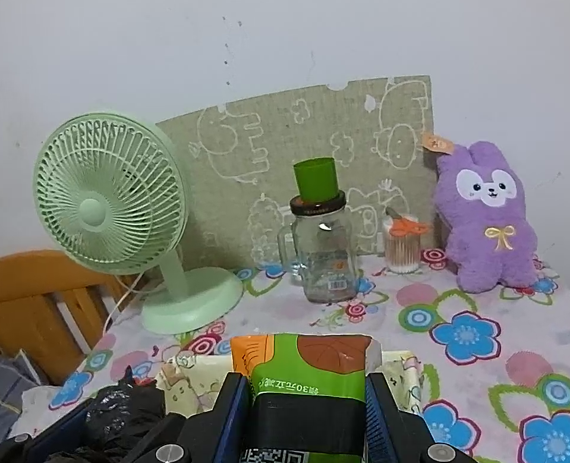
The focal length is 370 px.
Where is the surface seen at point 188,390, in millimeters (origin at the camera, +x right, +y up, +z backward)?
(-82, -130, -277)

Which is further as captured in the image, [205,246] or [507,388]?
[205,246]

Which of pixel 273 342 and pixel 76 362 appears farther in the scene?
pixel 76 362

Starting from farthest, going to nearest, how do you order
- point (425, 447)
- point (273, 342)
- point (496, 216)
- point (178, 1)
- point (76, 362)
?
1. point (76, 362)
2. point (178, 1)
3. point (496, 216)
4. point (273, 342)
5. point (425, 447)

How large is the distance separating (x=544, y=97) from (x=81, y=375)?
0.83m

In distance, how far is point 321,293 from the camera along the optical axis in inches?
18.93

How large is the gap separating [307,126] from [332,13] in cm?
18.6

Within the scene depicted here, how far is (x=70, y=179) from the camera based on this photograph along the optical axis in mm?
379

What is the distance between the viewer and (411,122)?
0.52m

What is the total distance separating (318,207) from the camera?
441mm

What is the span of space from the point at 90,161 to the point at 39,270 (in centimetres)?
49.9

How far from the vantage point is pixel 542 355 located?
0.30m

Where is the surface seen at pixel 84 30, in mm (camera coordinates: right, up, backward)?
(-364, 384, -523)

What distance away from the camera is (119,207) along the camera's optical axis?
0.39 meters

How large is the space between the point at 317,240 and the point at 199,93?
1.029 feet

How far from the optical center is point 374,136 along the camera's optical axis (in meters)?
0.54

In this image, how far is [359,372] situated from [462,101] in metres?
0.52

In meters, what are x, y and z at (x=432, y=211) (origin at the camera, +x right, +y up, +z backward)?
(0.239, 0.038, -0.566)

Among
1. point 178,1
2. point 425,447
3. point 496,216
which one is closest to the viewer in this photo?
point 425,447

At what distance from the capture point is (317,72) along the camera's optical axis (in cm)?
51.8

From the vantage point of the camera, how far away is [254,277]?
61.1 centimetres

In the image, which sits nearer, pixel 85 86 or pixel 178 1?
pixel 178 1

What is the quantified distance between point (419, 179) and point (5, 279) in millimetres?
964
